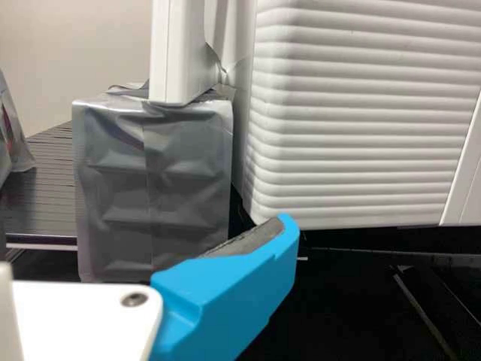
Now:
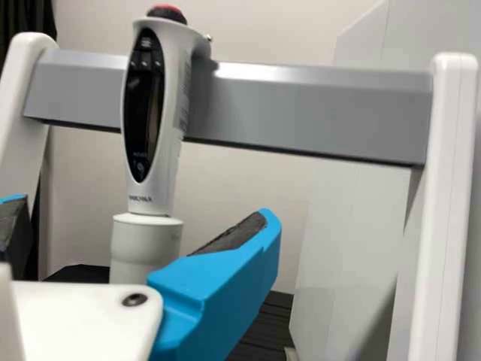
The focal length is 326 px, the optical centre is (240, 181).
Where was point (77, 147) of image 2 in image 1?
out of view
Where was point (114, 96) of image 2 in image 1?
out of view
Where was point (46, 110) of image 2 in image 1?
out of view
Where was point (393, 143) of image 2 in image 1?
out of view
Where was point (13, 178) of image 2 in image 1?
out of view
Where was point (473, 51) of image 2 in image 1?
out of view
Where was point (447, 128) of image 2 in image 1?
out of view
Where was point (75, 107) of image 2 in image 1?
out of view
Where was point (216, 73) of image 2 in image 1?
out of view
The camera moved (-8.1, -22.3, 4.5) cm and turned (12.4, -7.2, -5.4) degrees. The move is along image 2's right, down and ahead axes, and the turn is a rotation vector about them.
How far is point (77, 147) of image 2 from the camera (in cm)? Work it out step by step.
Same point in image 1: out of view, so can't triangulate
Depth by eye ~ 98.4 cm
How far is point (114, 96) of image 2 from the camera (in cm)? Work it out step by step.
Same point in image 1: out of view, so can't triangulate
Depth by eye ~ 20.7 cm
